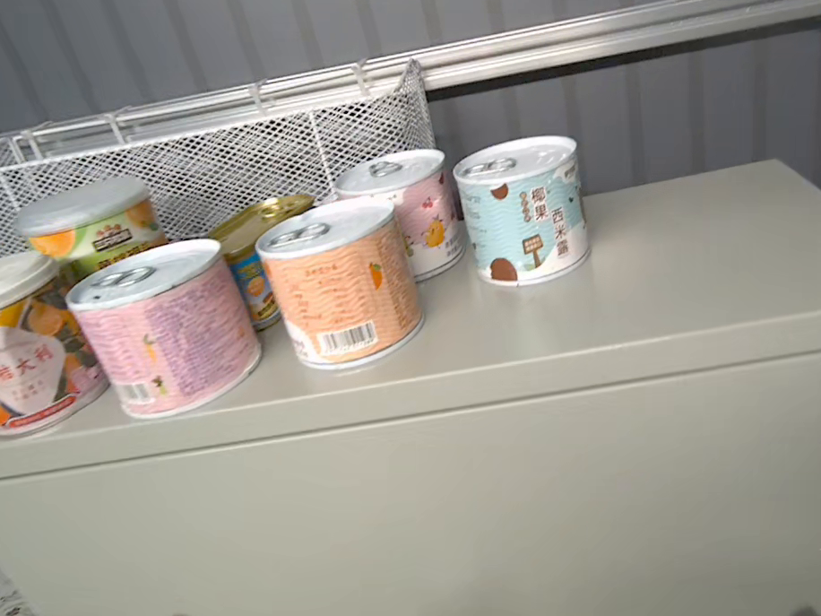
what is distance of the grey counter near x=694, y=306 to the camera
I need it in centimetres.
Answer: 30.0
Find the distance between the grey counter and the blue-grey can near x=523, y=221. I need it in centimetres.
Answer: 10.3
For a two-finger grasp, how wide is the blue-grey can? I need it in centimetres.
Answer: 6.9
